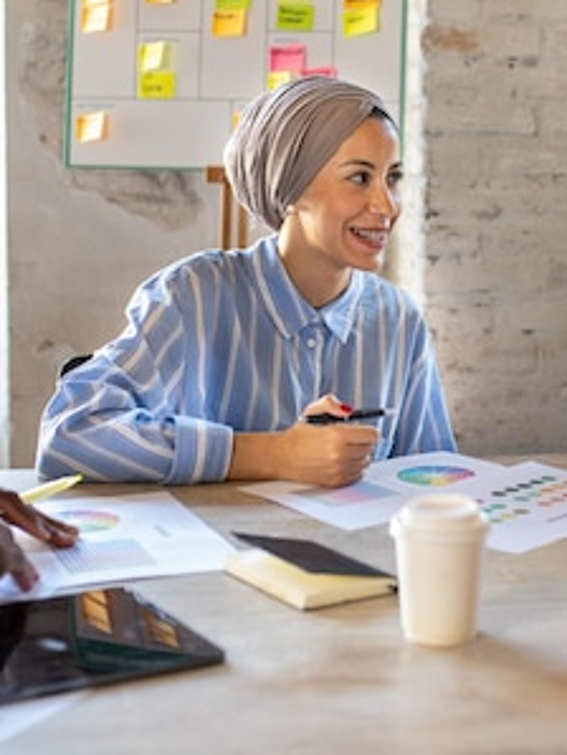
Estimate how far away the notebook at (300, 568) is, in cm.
162.2
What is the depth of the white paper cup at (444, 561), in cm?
144.6
